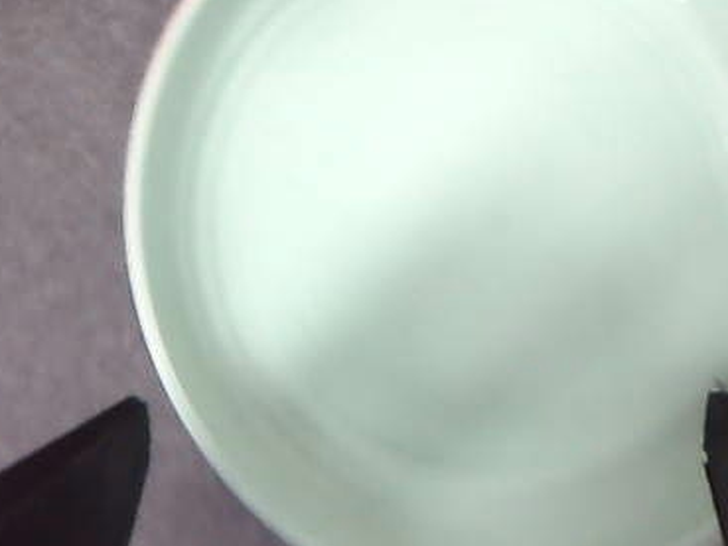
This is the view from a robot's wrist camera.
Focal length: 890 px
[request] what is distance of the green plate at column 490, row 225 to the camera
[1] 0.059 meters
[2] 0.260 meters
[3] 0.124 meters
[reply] 2
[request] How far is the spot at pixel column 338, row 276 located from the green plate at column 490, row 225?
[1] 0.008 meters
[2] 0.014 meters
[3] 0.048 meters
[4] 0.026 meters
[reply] 3
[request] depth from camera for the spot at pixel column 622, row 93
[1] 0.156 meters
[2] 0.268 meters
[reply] 2
